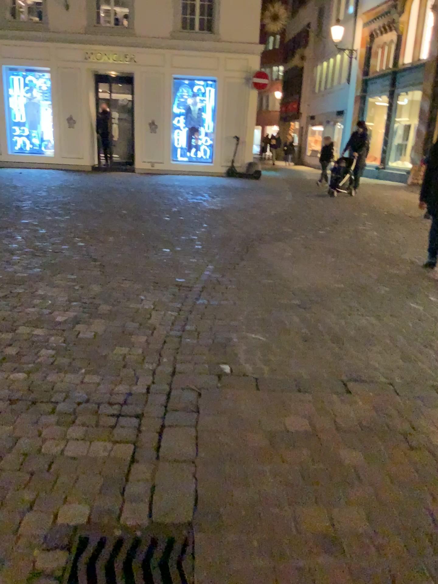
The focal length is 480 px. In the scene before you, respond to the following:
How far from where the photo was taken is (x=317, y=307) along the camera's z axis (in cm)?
373

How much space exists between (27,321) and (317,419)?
6.69ft

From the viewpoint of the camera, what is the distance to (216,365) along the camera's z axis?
2793 mm

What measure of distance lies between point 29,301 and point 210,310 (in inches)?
52.9

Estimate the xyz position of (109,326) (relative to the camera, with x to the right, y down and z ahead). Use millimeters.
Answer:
(-732, 274, 3256)

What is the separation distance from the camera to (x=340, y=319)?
351cm

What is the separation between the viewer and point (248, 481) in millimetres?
1850

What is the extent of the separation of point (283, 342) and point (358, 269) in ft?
6.63

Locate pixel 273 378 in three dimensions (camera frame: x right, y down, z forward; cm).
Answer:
(30, 51, 265)

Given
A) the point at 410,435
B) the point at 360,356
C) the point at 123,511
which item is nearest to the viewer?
the point at 123,511

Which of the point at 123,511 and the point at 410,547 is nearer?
the point at 410,547

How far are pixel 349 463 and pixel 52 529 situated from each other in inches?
45.1

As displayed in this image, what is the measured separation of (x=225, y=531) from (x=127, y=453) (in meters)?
0.56

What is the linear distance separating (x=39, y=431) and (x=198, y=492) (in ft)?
2.57

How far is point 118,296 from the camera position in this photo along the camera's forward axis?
12.5 feet

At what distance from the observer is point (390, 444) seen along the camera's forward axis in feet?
6.86

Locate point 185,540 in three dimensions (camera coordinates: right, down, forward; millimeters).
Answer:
(-109, 838, 1586)

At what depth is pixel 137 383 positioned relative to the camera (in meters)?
2.56

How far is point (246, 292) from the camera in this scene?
408 cm

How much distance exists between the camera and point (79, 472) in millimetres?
1869

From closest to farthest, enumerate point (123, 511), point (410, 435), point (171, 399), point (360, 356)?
1. point (123, 511)
2. point (410, 435)
3. point (171, 399)
4. point (360, 356)

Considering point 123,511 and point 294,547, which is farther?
point 123,511

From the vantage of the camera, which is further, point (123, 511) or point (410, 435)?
point (410, 435)
